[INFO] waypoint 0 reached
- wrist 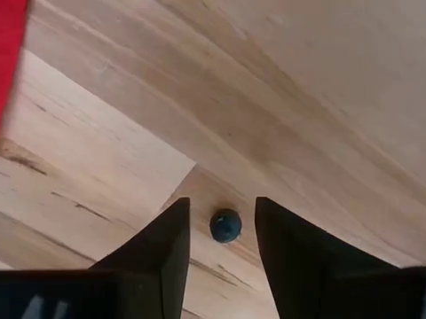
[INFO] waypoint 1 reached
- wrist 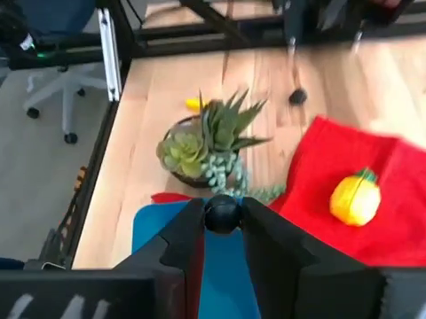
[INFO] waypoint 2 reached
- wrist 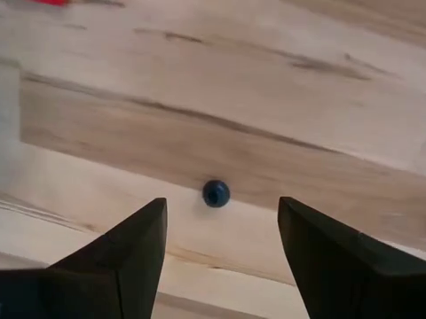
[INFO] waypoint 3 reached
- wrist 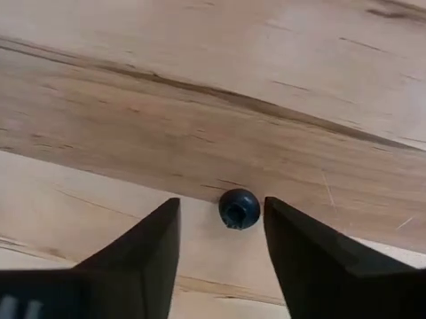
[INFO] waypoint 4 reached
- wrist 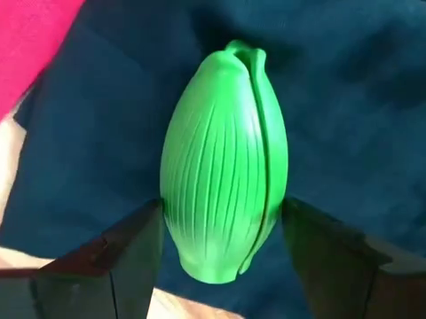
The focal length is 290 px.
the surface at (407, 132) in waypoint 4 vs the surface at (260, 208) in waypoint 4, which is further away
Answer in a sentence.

Depth comparison of the surface at (407, 132) in waypoint 4 and the surface at (260, 208) in waypoint 4: the farther is the surface at (407, 132) in waypoint 4.

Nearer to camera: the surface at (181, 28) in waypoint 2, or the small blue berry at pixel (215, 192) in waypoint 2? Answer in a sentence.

Checking the surface at (181, 28) in waypoint 2 against the small blue berry at pixel (215, 192) in waypoint 2, the one with less depth is the surface at (181, 28) in waypoint 2.

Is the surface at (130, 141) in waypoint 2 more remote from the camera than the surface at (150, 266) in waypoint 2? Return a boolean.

True

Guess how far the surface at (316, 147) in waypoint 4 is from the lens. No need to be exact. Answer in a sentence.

The surface at (316, 147) in waypoint 4 sits 13 centimetres from the camera.

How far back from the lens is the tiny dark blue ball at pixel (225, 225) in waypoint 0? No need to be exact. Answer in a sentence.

The camera is separated from the tiny dark blue ball at pixel (225, 225) in waypoint 0 by 13 centimetres.

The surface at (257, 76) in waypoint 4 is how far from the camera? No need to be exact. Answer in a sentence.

The photo places the surface at (257, 76) in waypoint 4 at a depth of 9 centimetres.

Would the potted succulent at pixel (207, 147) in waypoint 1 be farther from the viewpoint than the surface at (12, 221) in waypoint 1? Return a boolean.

False

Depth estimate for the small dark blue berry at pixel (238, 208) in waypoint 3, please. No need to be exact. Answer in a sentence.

The depth at the small dark blue berry at pixel (238, 208) in waypoint 3 is 11 centimetres.

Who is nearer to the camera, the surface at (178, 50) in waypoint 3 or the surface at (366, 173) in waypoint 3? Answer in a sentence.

Measured from the camera, the closer of the surface at (178, 50) in waypoint 3 and the surface at (366, 173) in waypoint 3 is the surface at (178, 50) in waypoint 3.

